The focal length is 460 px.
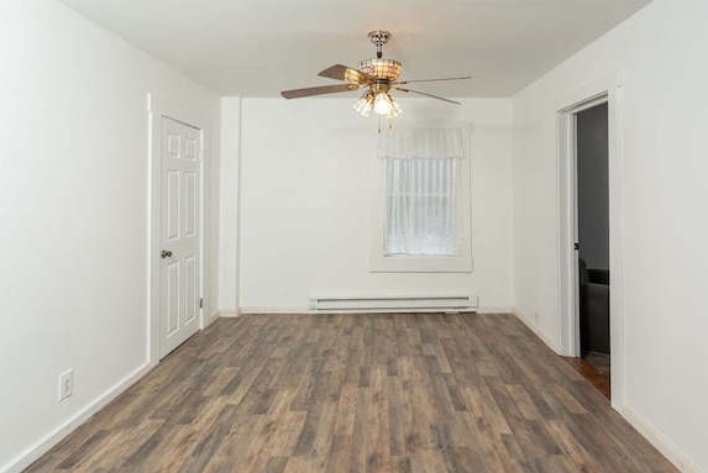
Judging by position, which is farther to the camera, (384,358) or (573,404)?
(384,358)

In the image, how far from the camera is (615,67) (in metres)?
2.90

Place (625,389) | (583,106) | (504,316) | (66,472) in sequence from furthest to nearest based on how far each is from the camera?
1. (504,316)
2. (583,106)
3. (625,389)
4. (66,472)

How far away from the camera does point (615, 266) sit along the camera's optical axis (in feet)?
9.37

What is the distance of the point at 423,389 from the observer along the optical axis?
3170 millimetres

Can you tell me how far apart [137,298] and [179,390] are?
0.79 m

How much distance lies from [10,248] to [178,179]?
2011 millimetres

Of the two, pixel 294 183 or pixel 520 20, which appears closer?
pixel 520 20

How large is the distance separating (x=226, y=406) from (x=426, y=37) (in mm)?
2795

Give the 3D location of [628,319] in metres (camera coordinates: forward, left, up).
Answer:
(2.75, -1.68, -0.51)

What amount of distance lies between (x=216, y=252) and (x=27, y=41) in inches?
120

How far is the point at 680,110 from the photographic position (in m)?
2.25

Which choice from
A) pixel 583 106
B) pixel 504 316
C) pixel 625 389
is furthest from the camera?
pixel 504 316

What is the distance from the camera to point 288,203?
5.41 metres

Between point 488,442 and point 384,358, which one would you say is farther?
point 384,358

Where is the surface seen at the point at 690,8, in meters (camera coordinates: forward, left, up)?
(2.20, -1.63, 1.11)

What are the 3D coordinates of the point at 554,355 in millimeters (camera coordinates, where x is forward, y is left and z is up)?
(3860, -1713, -1014)

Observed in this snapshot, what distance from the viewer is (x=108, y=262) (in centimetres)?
312

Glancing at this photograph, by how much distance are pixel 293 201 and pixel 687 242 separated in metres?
3.99

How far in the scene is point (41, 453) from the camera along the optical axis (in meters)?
2.42

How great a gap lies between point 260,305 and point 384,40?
3.41m

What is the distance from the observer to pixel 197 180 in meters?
4.61

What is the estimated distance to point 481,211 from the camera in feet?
17.6
